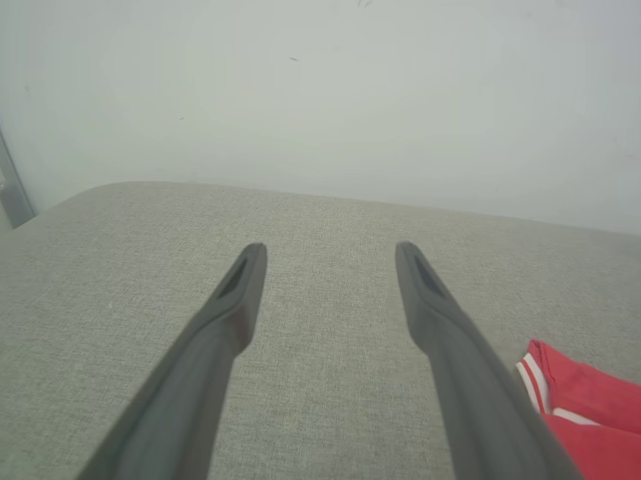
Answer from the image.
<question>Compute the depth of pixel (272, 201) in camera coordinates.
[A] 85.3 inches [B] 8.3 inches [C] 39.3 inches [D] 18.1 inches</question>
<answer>D</answer>
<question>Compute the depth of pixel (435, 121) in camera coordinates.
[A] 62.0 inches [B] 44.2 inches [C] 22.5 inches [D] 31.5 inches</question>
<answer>C</answer>
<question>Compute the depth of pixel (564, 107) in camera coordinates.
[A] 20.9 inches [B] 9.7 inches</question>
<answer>A</answer>
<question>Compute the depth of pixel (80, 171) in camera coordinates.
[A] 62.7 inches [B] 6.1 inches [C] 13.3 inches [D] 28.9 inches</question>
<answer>D</answer>
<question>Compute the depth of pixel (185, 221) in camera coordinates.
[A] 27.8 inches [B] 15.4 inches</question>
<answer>B</answer>
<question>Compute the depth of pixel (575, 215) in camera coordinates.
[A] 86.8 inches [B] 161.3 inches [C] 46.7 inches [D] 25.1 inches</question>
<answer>D</answer>
